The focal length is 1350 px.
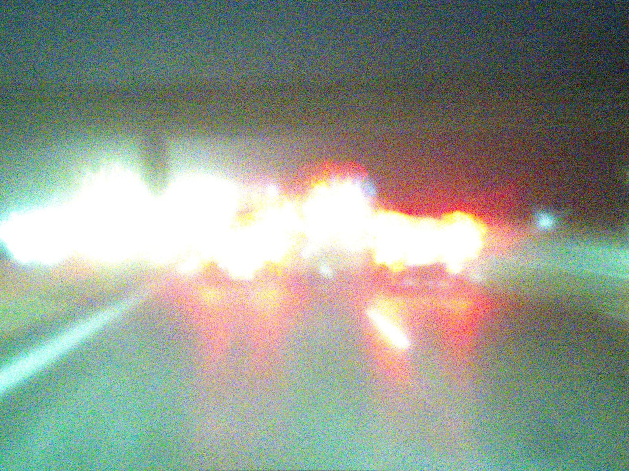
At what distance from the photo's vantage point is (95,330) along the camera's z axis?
17.1 m

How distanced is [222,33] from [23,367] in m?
9.08

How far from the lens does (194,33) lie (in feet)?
68.3

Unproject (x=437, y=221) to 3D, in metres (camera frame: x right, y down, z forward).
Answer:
(2.29, -0.25, 25.13)

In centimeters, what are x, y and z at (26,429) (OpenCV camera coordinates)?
(-194, 130, 905)

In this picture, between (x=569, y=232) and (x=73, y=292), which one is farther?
(x=569, y=232)

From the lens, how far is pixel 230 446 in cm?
878

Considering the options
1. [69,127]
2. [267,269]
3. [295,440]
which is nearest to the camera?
[295,440]

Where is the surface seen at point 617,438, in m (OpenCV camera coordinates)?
(2.05, 1.37, 9.17)

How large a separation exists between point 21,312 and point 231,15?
6041 millimetres

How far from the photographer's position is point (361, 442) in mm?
8893

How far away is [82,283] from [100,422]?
13.2 m

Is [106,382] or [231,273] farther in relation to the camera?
[231,273]

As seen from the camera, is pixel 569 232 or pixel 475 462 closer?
pixel 475 462

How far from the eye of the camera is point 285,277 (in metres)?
27.7

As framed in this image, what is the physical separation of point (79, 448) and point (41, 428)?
2.44ft

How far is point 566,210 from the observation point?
2545 inches

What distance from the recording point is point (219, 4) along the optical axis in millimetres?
20675

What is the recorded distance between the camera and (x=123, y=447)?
8.62 meters

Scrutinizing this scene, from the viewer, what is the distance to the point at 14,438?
29.5 feet

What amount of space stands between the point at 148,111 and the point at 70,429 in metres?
47.1

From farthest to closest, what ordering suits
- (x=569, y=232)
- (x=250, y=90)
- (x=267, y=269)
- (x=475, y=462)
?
1. (x=569, y=232)
2. (x=267, y=269)
3. (x=250, y=90)
4. (x=475, y=462)

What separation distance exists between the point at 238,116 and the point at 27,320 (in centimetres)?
544
